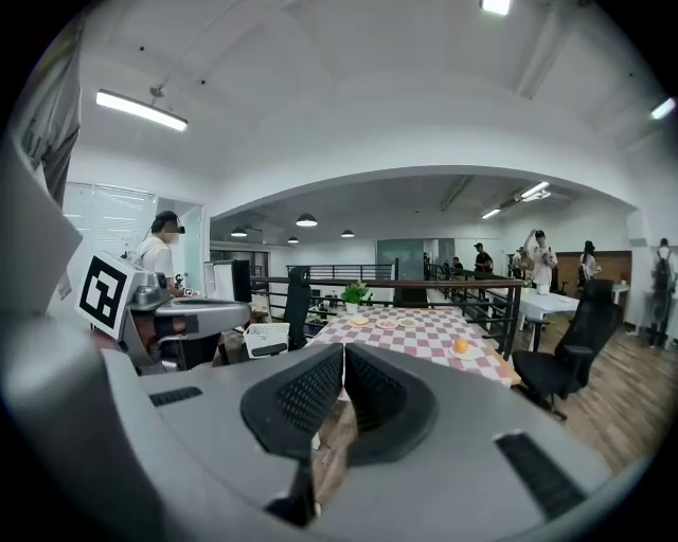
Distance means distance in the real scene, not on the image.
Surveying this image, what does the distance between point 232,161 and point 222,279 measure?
110.94 inches

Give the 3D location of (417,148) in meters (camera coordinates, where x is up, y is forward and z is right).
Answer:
(1.249, 1.353, 0.788)

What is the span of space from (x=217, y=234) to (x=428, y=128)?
691.1cm

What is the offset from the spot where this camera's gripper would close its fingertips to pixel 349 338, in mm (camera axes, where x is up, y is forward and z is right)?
(-367, 786, 43)

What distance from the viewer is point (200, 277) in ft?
8.237

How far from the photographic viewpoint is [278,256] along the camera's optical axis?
24.290 ft

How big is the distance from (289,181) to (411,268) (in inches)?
222.61

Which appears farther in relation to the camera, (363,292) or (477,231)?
(477,231)

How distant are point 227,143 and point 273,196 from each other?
189.6 centimetres

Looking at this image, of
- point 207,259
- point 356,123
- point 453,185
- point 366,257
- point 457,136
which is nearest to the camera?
point 457,136

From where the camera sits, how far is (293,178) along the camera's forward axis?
1.899m

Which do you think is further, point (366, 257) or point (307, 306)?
point (366, 257)

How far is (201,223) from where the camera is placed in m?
2.472

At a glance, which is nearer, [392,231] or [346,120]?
[346,120]

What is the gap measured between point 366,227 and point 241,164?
478.9cm

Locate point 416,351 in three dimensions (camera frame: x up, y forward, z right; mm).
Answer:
(-423, 697, 368)

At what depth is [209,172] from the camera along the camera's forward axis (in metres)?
2.408

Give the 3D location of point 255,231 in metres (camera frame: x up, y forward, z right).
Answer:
(1.459, 5.888, -3.520)

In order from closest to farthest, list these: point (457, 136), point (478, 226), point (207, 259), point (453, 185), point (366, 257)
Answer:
1. point (457, 136)
2. point (207, 259)
3. point (453, 185)
4. point (478, 226)
5. point (366, 257)

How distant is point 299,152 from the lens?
1861 millimetres

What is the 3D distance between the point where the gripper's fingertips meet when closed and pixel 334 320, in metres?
1.144

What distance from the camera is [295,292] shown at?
1366 millimetres

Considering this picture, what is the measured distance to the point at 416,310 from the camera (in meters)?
1.314

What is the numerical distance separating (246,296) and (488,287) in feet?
8.175

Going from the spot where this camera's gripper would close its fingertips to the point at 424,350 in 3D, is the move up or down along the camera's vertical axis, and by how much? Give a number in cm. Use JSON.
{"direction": "down", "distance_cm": 36.8}

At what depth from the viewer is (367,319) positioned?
1.118m

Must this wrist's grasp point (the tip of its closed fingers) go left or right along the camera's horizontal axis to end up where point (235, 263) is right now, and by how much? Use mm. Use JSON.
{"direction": "left", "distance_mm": 825}
